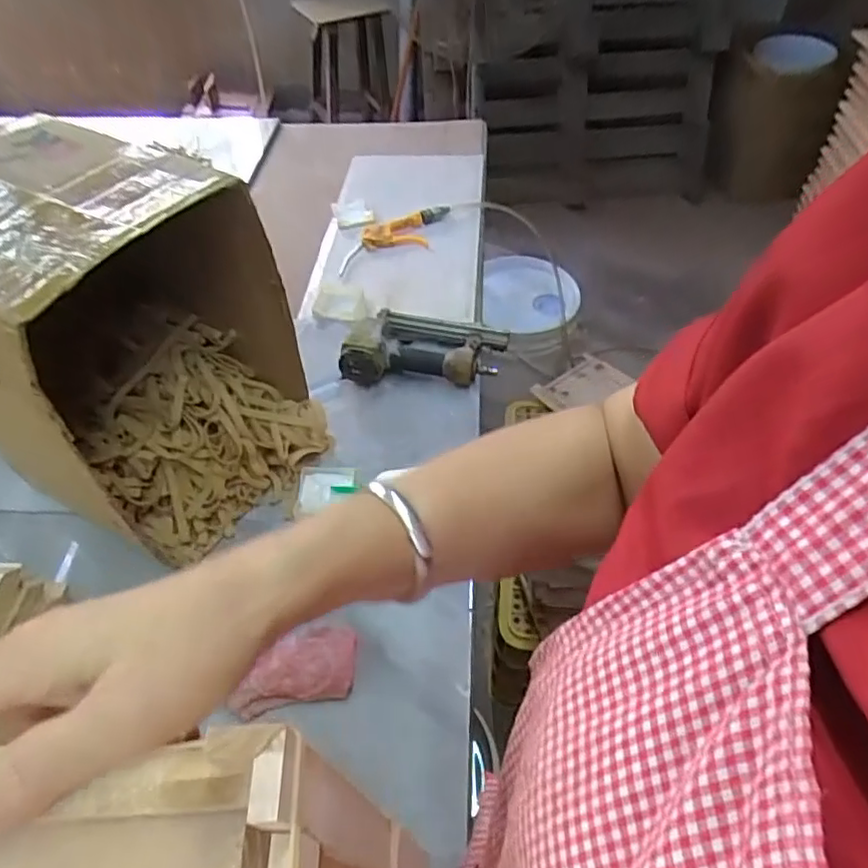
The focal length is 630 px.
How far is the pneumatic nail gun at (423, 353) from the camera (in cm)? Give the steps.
Edges: (340, 347), (507, 349)
Real span ≈ 25.1 cm
Span in pixels = √((507 - 340)² + (349 - 347)²) = 167 px
Distance = focal length × real span / span in pixels = 630 × 25.1 / 167 = 94.7 cm
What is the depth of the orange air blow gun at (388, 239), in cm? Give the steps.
Edges: (339, 276), (451, 208)
Real span ≈ 24.6 cm
Span in pixels = √((451 - 339)² + (276 - 208)²) = 131 px
Distance = focal length × real span / span in pixels = 630 × 24.6 / 131 = 118.3 cm
